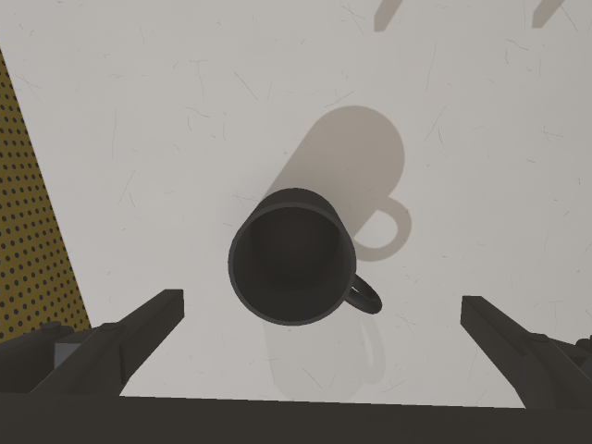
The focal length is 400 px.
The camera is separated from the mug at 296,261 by 34.0 cm.
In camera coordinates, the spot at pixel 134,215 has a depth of 33.9 cm.
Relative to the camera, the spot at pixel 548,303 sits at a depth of 34.7 cm.
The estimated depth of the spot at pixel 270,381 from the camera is 36.4 cm.
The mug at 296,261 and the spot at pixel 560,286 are 23.2 cm apart.
